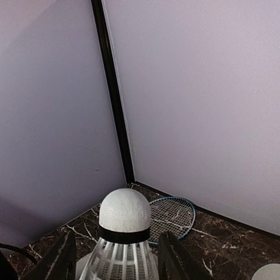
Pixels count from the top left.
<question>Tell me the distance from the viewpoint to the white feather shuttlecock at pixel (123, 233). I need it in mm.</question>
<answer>83 mm</answer>
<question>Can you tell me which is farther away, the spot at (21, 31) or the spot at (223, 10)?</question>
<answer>The spot at (21, 31)</answer>
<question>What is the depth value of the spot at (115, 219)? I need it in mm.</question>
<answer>86 mm</answer>
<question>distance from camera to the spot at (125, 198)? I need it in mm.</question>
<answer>93 mm</answer>
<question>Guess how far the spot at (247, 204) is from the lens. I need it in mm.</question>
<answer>550 mm</answer>
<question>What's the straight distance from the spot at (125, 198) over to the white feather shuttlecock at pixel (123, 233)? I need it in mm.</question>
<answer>17 mm</answer>
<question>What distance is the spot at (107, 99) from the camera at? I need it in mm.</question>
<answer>786 mm</answer>
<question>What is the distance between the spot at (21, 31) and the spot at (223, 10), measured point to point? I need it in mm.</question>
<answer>589 mm</answer>
